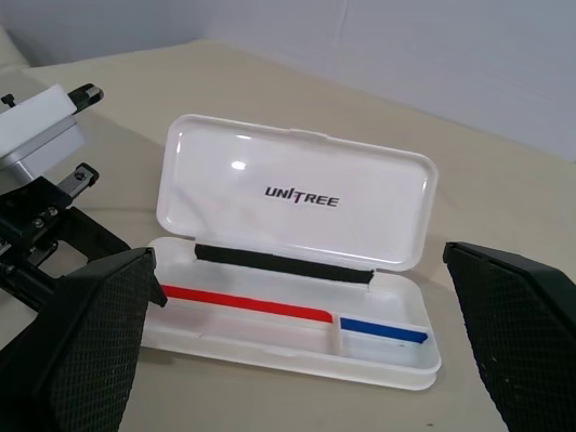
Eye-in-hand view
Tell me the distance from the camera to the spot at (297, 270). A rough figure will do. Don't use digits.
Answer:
thirty-two centimetres
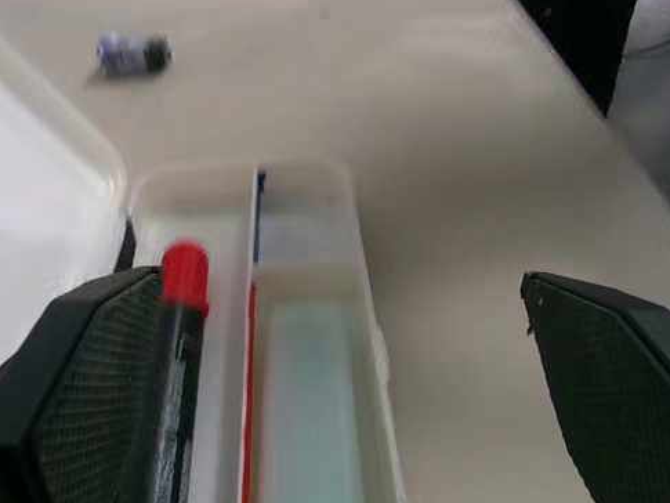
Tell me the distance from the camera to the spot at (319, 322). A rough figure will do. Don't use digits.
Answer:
seventeen centimetres
